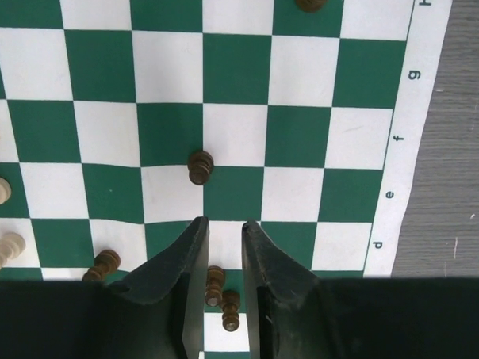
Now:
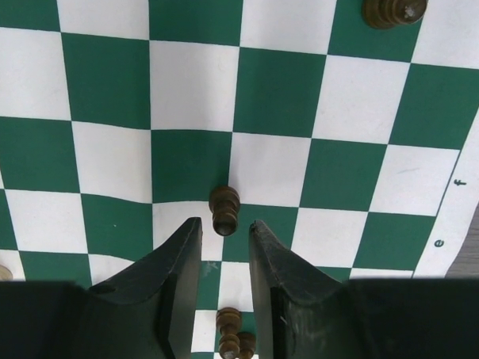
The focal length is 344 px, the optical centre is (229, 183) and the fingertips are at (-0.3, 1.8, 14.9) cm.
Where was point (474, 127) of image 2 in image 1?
[401, 88]
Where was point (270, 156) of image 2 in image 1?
[235, 122]
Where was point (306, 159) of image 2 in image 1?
[265, 123]
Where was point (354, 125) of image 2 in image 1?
[302, 92]
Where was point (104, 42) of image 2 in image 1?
[97, 35]
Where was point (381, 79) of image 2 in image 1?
[318, 53]
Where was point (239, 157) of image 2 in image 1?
[210, 124]
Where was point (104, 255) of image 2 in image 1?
[102, 219]
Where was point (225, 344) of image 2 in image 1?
[209, 292]
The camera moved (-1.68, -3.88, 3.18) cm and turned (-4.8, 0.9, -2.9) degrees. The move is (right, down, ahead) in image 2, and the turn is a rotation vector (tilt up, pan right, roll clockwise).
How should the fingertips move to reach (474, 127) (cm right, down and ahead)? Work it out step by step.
Same point in image 1: (401, 88)
Lens distortion: small
Without the rotation = (401, 88) rotated by (4.8, -0.9, 2.9) degrees = (404, 66)
Disparity in x = 404 − 474 = -70 px
Pixels from centre = 404 − 229 = 175 px
Depth = (focal length × move right − pixels from centre × move ahead) ÷ disparity = (344 × (-1.68) − 175 × 3.18) ÷ (-70) = (-577.92 − 556.5) ÷ (-70) = -1134.42 ÷ (-70) = 16.2 cm
Right of the camera ≈ 11.7 cm
Down from the camera ≈ -2.7 cm
From the fingertips = (right, down, depth) − fingertips = (11.7, -2.7, 16.2) − (-0.3, 1.8, 14.9) = (12.0, -4.5, 1.3) cm
Between the fingers? no
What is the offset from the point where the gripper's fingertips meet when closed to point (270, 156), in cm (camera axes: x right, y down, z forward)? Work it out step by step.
Same point in image 1: (235, 122)
Lens distortion: small
Without the rotation = (235, 122) rotated by (4.8, -0.9, 2.9) degrees = (234, 92)
Disparity in y = 92 − 156 = -64 px
Pixels from centre = 92 − 183 = -91 px
Depth = (focal length × move down − pixels from centre × move ahead) ÷ disparity = (344 × (-3.88) − (-91) × 3.18) ÷ (-64) = (-1334.72 − (-289.38)) ÷ (-64) = -1045.34 ÷ (-64) = 16.3 cm
Right of the camera = (x − centre x) × depth ÷ focal length = (270 − 229) × 16.3 ÷ 344 = 1.9 cm
Down from the camera = (y − centre y) × depth ÷ focal length = (156 − 183) × 16.3 ÷ 344 = -1.3 cm
From the fingertips = (right, down, depth) − fingertips = (1.9, -1.3, 16.3) − (-0.3, 1.8, 14.9) = (2.2, -3.1, 1.4) cm
Between the fingers? no
